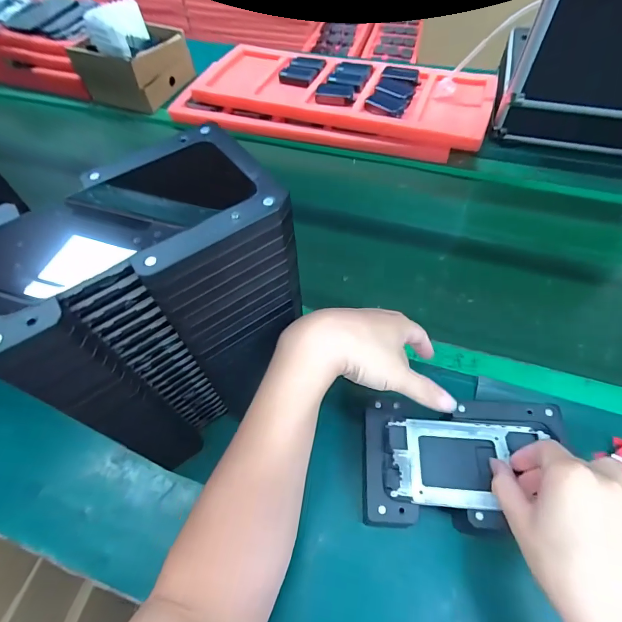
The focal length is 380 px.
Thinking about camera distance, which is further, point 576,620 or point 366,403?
point 366,403

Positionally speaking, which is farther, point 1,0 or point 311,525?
point 1,0

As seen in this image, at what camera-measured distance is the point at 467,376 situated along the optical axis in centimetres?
43.7

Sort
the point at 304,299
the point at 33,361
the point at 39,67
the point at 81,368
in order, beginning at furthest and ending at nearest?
the point at 39,67, the point at 304,299, the point at 81,368, the point at 33,361

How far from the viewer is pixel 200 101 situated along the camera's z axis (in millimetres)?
757

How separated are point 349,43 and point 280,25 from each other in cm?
48.7

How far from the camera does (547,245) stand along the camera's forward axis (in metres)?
0.582

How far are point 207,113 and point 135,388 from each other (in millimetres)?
671

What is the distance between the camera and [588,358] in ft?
1.547

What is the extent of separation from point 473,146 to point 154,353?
602 mm

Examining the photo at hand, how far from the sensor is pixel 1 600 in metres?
0.462

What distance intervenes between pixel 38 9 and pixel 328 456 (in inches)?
47.12

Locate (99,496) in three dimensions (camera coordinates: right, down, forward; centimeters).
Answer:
(-21.7, 19.1, 38.7)

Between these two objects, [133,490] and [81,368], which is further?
[133,490]

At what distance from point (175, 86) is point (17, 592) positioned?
0.945m

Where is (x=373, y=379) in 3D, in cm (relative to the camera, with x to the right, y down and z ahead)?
(4.7, 5.1, 28.3)

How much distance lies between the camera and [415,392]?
301mm

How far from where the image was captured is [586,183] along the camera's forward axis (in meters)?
0.631

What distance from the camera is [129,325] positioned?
0.249 m

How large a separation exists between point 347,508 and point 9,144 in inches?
40.25

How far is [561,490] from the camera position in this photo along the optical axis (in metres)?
0.258

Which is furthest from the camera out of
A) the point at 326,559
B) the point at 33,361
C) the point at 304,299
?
the point at 304,299

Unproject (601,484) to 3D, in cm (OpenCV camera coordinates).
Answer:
(19.8, 11.8, 25.7)
